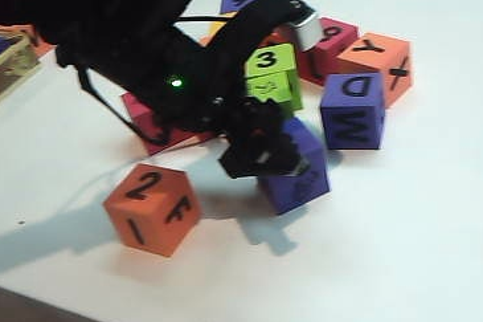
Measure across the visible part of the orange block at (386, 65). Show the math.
True size ≈ 6.9 cm
Edges: (355, 42), (411, 84)
Size in pixels = √((411 - 355)² + (84 - 42)²) = 70 px
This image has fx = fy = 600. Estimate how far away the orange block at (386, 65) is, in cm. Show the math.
Distance from the camera = focal length · true size / size in pixels = 600 · 6.9 / 70 = 59.1 cm
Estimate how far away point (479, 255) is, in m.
0.430
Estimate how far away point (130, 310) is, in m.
0.456
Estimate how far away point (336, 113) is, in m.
0.524
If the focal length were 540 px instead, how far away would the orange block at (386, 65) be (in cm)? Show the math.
Distance from the camera = focal length · true size / size in pixels = 540 · 6.9 / 70 = 53.2 cm
